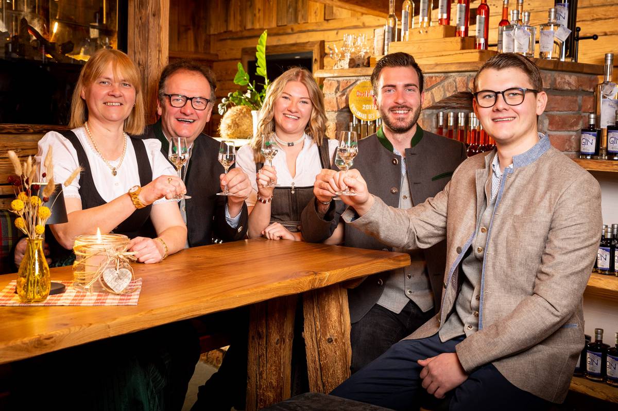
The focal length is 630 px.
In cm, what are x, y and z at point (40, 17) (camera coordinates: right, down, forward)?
(-135, -95, 318)

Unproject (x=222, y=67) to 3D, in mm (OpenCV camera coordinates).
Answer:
(-1200, -1904, 8742)

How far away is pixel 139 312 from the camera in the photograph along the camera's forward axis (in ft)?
4.83

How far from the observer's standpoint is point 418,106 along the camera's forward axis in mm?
2771

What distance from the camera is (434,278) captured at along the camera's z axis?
2570mm

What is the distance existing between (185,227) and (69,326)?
1031mm

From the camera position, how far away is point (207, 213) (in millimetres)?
2885

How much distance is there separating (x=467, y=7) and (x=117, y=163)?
2.60 metres

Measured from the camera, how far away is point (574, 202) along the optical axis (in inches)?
73.2

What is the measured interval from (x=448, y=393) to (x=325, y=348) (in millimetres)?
630

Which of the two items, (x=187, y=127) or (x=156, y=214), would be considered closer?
(x=156, y=214)

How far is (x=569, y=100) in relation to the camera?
353 centimetres

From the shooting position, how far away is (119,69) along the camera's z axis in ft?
8.28

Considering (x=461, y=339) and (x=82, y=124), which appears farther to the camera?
(x=82, y=124)

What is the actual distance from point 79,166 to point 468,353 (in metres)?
1.51

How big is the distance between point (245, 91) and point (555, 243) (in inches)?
271

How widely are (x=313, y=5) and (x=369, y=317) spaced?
564cm

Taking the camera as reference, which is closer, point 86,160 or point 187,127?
point 86,160

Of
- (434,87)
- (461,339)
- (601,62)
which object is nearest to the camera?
(461,339)

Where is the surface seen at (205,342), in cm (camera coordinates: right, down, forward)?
(-44, 58, 267)

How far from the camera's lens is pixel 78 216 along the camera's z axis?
213 centimetres

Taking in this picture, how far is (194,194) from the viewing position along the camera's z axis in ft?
9.39

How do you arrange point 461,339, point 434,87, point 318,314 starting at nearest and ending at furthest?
point 461,339 < point 318,314 < point 434,87
